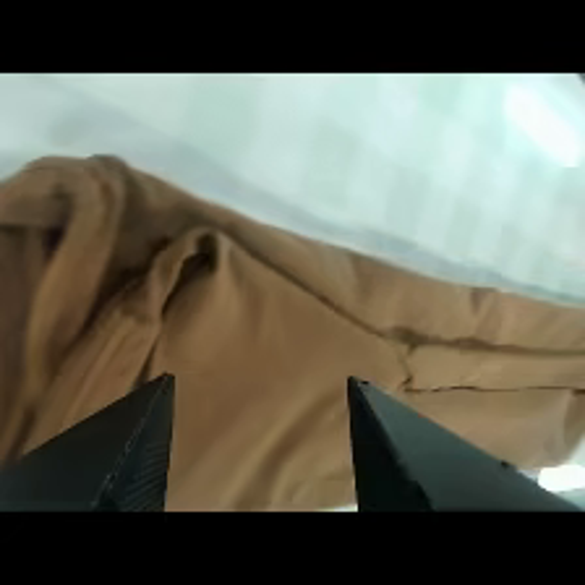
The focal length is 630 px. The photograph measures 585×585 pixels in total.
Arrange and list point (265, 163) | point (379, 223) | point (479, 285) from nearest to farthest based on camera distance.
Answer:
point (265, 163)
point (379, 223)
point (479, 285)

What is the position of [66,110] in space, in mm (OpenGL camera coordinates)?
(-74, 69, -226)

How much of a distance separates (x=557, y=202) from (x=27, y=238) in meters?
0.454

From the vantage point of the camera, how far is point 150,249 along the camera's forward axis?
0.255m

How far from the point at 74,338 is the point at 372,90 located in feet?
0.667

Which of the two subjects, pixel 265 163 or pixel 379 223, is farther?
pixel 379 223

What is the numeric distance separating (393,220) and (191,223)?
15.6 cm

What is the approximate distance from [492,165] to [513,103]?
45 mm

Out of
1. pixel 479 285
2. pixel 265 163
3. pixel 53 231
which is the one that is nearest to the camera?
pixel 53 231

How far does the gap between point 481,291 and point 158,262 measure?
11.23 inches

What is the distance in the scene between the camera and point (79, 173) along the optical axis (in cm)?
22.8

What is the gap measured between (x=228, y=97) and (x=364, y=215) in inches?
4.73

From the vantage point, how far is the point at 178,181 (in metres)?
0.267

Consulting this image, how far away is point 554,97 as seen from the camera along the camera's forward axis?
47.8cm

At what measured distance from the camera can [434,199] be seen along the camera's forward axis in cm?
40.4

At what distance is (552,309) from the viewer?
1.762ft

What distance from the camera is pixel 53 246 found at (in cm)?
22.8

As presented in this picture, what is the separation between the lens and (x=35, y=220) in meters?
0.221

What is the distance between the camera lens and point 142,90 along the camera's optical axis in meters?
0.243

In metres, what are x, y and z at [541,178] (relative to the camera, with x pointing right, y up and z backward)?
(0.214, 0.099, -0.499)

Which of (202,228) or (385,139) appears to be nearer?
(202,228)

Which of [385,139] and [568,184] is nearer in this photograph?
[385,139]

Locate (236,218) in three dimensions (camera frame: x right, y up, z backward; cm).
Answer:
(-1.7, 3.9, -29.1)
